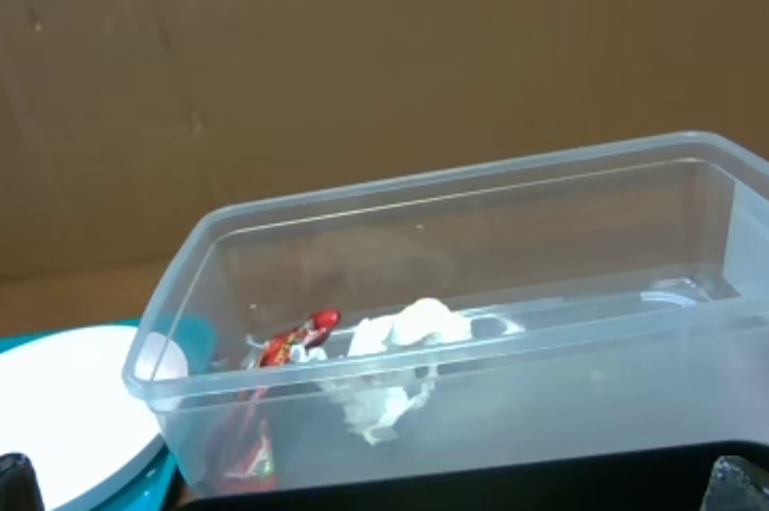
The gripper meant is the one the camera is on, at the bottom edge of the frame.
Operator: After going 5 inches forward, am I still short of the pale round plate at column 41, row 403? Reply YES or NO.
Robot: YES
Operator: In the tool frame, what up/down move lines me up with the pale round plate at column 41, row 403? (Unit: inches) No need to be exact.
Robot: down by 8
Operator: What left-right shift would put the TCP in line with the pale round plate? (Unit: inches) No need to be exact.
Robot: left by 9
